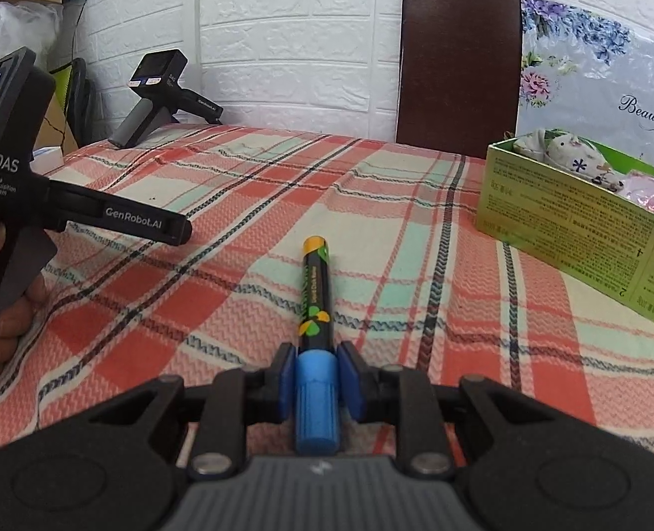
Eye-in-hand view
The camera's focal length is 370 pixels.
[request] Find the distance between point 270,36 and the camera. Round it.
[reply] 52 centimetres
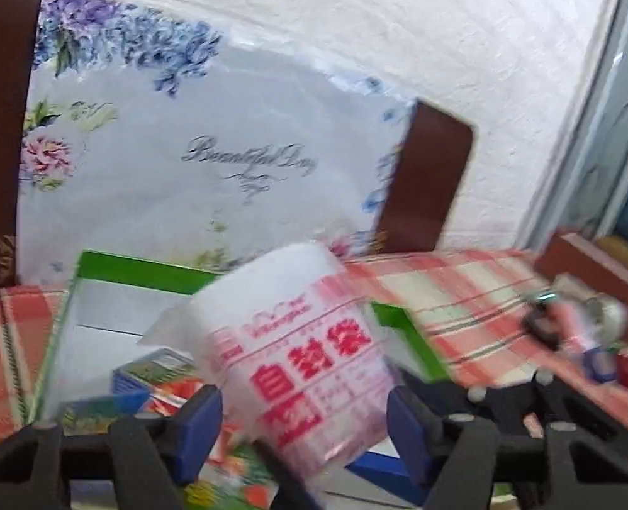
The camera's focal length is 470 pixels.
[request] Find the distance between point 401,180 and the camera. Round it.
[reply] 68 centimetres
